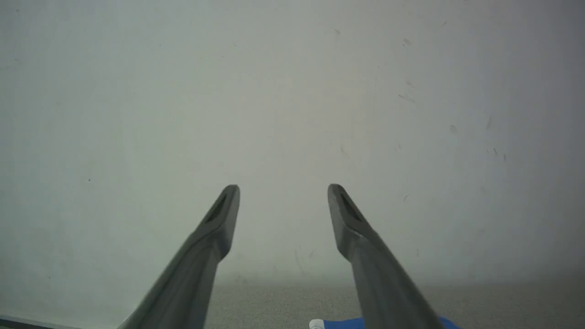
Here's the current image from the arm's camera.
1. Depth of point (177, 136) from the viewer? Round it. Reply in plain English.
The depth is 0.46 meters.
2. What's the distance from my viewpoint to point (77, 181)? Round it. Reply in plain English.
0.52 meters or so.
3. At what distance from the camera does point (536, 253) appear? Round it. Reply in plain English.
0.43 meters.
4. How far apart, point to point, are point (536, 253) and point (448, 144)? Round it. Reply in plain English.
They're about 0.32 meters apart.
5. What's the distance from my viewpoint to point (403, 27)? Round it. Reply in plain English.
It's roughly 0.37 meters from the lens.
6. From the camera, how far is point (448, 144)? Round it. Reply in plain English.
Estimated at 0.40 meters.
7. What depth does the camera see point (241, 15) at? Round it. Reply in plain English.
I'd say 0.40 meters.
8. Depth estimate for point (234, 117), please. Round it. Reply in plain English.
0.44 meters, roughly.
